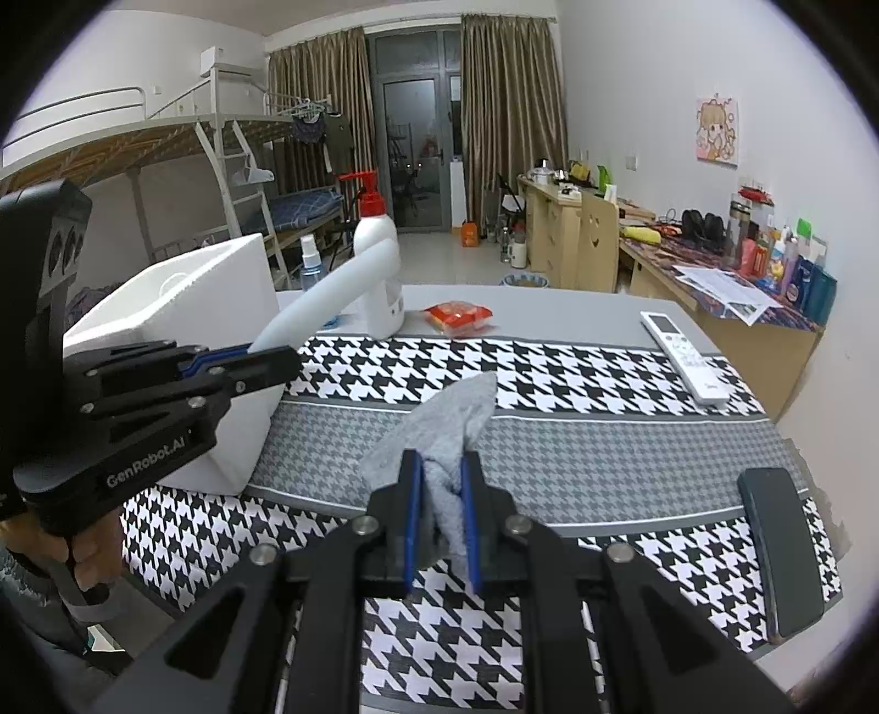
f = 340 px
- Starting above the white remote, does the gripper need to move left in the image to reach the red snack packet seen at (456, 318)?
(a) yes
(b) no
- (a) yes
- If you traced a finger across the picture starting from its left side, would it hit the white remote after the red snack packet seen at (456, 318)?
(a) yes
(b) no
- (a) yes
